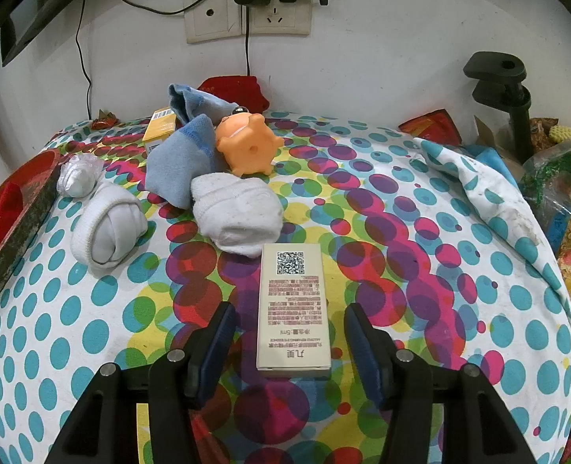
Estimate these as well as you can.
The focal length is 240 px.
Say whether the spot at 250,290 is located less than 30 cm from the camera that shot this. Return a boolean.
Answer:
True
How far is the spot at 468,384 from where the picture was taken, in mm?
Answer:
50
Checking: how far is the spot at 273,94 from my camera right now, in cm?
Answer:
29.6
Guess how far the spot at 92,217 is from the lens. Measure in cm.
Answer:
11.6
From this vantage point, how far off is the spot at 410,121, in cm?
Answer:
27.2
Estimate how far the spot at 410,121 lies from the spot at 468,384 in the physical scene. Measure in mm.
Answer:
317
